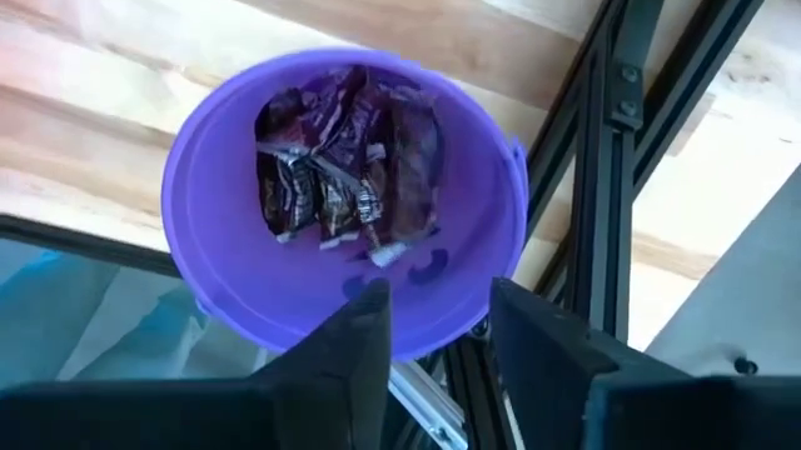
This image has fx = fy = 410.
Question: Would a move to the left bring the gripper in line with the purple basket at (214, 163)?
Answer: Yes

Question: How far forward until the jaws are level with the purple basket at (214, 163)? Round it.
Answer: About 3 in

